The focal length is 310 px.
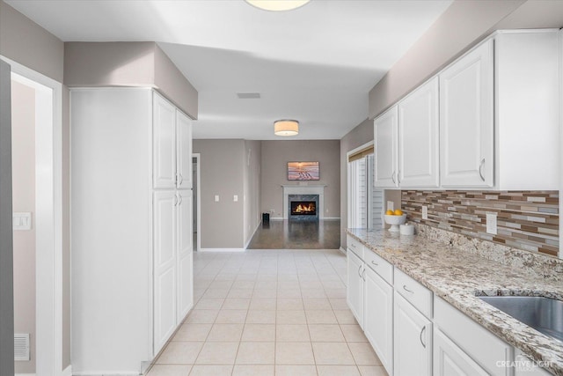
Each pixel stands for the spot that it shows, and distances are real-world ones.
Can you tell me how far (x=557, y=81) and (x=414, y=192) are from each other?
5.55 ft

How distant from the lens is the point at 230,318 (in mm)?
3197

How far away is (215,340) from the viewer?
9.01 feet

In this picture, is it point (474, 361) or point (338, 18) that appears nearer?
point (474, 361)

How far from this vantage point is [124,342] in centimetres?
224

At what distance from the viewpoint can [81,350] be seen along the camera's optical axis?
2.24 m

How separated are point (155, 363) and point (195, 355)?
0.31 m

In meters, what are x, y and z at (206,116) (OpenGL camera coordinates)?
(-1.13, 1.07, -4.59)

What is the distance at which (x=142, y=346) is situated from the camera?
224cm

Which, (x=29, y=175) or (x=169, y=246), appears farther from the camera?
(x=169, y=246)

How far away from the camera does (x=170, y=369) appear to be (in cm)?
233

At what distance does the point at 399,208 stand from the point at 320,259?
266cm

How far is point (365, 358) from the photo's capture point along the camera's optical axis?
8.02 ft

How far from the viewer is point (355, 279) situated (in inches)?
115

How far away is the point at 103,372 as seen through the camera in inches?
87.9

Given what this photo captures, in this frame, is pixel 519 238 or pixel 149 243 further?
pixel 149 243

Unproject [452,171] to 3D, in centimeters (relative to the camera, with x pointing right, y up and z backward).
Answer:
(100, 10, -179)

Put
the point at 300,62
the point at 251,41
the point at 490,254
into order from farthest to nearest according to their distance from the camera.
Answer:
1. the point at 300,62
2. the point at 251,41
3. the point at 490,254

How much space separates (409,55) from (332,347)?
2.46 metres

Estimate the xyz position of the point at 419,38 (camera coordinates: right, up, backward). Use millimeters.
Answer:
(981, 1066, -2184)

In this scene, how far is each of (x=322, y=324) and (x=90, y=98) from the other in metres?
2.83

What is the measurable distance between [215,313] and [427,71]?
3016 millimetres

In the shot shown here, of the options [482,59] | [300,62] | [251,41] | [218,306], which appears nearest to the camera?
[482,59]
